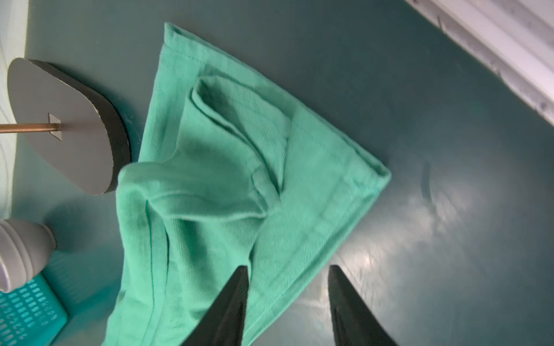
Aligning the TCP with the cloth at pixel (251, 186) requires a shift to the left.
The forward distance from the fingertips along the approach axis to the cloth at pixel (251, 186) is 7.6 cm.
